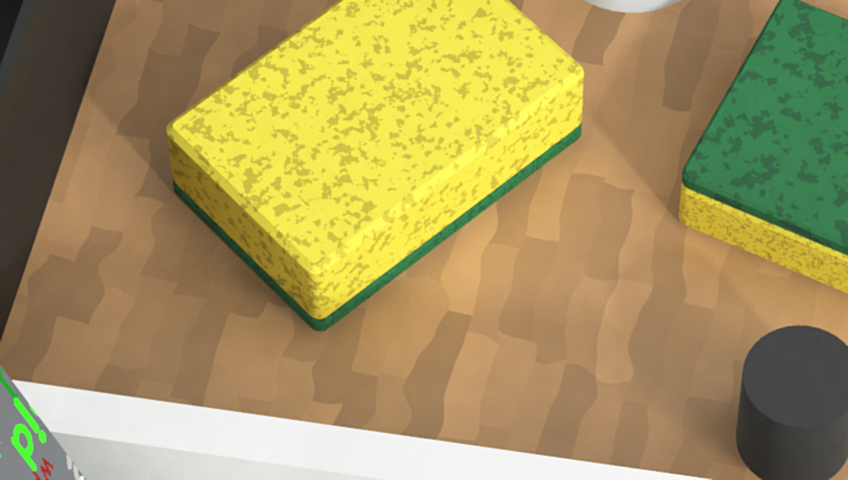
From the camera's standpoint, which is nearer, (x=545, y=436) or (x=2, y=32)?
(x=545, y=436)

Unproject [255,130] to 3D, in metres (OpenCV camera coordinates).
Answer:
(-0.047, -0.031, 1.090)

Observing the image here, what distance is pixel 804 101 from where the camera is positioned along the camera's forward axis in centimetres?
110.2

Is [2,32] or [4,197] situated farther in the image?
[2,32]

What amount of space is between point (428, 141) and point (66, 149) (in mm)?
113

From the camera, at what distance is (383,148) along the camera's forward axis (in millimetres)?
1087

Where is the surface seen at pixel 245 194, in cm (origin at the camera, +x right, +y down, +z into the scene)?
(-5.0, -1.3, 107.9)

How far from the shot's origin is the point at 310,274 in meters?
1.068

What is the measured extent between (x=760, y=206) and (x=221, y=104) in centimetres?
15.4

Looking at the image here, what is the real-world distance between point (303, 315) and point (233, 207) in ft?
0.121

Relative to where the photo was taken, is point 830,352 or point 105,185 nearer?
point 830,352

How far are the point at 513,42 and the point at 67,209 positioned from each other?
0.137 m

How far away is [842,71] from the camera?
110.7 centimetres

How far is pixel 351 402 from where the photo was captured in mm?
1083

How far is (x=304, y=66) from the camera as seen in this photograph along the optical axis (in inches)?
43.37

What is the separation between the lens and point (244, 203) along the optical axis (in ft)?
3.539

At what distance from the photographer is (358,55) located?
3.620ft
